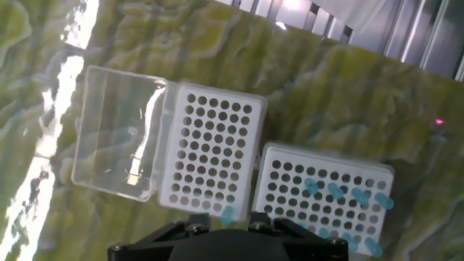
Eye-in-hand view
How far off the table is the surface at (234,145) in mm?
55 millimeters

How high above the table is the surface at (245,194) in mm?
55 millimeters

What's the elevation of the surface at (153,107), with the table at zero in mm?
0 millimeters

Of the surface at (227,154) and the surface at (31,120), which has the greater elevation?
the surface at (227,154)

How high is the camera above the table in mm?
344 millimeters

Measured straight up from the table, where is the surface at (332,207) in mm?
61 millimeters

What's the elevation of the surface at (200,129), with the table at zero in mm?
53 millimeters

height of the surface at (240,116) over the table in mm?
55 millimeters

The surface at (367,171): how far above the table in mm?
58 millimeters

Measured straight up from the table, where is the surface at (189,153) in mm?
53 millimeters

